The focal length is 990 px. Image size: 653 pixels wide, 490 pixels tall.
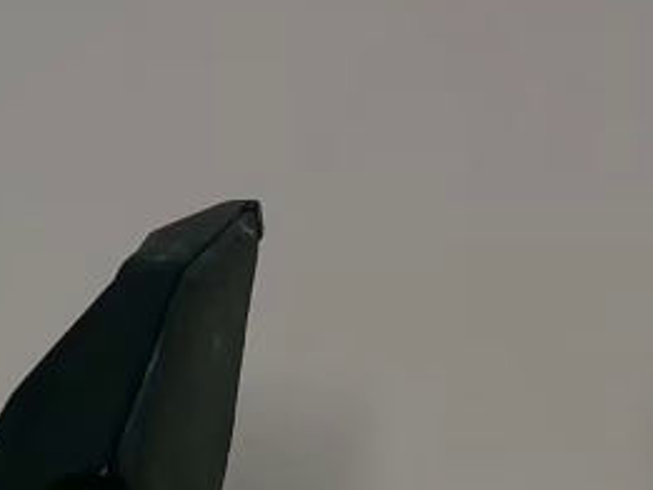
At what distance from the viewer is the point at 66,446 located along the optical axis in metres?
0.082

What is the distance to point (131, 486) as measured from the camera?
82mm

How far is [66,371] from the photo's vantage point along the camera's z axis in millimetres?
91

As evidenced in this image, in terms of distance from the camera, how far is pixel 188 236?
112mm

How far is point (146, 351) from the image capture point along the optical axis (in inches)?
3.62
